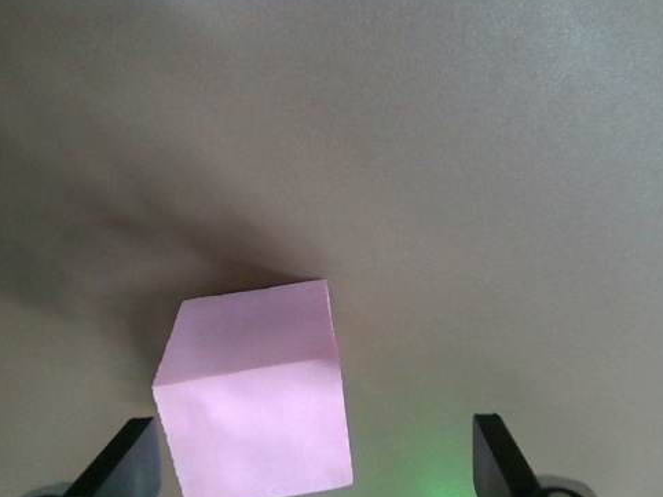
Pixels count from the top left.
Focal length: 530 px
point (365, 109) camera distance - 0.200 metres.
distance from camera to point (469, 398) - 0.266 metres.
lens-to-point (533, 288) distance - 0.241 metres.
